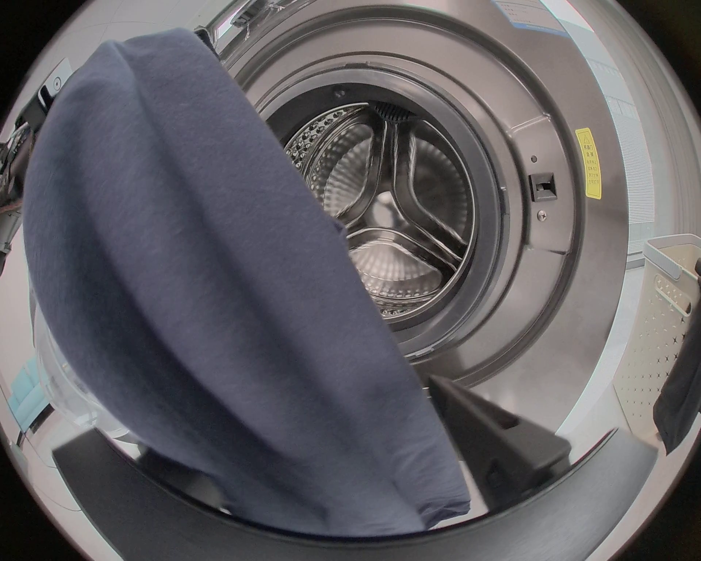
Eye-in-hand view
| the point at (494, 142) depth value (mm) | 99 |
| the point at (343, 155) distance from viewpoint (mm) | 418 |
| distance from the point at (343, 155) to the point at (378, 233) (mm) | 214 |
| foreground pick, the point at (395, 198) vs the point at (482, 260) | point at (482, 260) |
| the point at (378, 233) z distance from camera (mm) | 457 |
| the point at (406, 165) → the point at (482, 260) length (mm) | 331 |
